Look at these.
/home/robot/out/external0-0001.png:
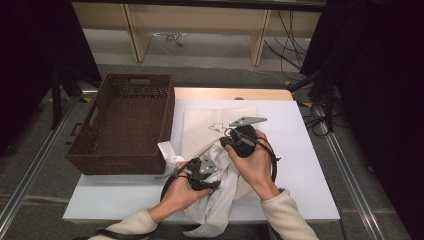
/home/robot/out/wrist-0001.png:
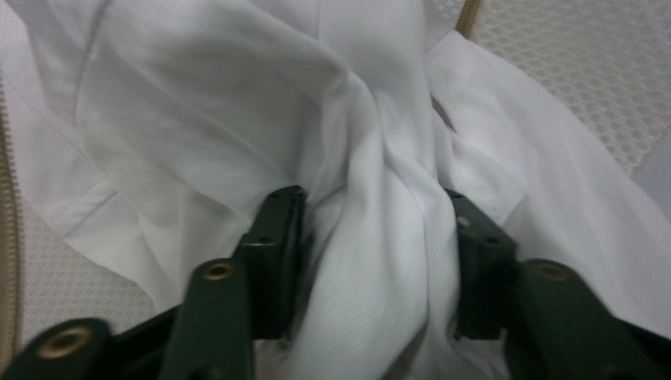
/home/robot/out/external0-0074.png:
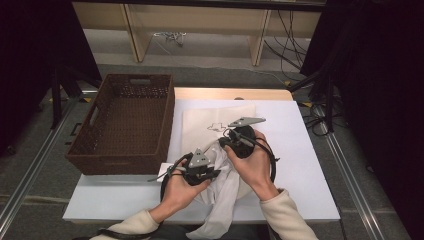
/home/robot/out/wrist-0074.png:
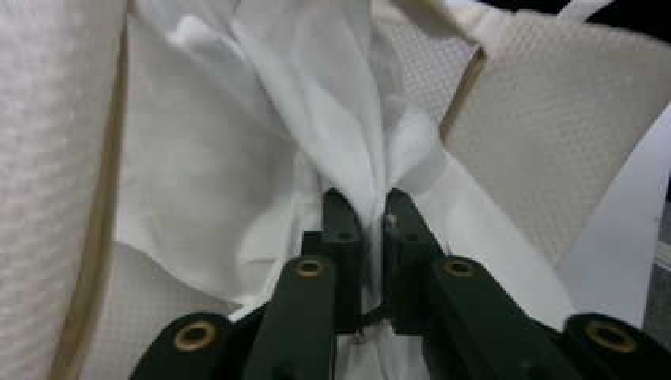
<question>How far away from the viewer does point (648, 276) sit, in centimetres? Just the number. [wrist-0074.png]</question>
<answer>17.4</answer>
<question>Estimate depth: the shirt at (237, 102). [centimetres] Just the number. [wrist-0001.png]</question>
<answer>9.6</answer>
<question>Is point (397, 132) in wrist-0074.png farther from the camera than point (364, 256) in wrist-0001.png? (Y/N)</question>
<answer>Y</answer>
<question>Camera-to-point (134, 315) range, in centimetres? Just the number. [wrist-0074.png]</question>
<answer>14.3</answer>
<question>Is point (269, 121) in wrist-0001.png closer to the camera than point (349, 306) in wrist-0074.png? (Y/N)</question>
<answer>N</answer>
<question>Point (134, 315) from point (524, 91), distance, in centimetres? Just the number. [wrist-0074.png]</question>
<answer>19.0</answer>
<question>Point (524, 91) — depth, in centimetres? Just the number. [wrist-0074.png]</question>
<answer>14.4</answer>
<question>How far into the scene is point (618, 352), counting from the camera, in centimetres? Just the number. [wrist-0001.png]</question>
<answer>5.0</answer>
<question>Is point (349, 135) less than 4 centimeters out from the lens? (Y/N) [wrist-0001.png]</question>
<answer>N</answer>
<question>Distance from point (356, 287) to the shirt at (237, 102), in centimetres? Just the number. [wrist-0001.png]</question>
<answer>6.0</answer>
